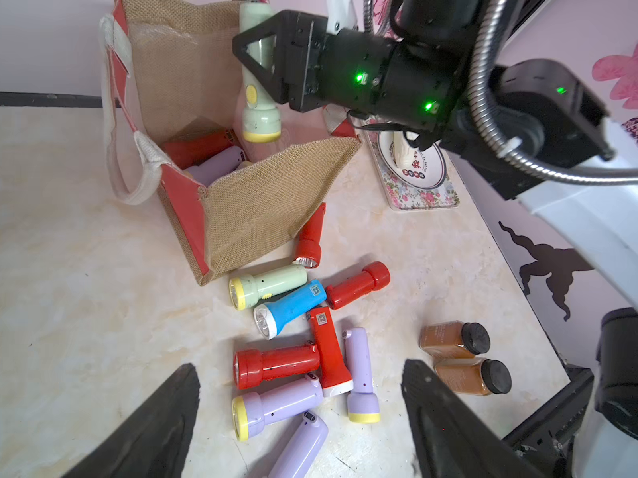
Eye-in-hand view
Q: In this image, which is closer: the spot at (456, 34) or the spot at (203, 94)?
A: spot at (456, 34)
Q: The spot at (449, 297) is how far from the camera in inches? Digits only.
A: 23.2
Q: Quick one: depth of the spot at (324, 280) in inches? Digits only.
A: 19.1
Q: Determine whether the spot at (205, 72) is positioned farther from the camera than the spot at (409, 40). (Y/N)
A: Y
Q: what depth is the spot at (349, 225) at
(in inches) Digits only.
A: 21.7
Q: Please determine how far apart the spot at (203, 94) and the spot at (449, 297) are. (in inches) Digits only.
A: 23.0
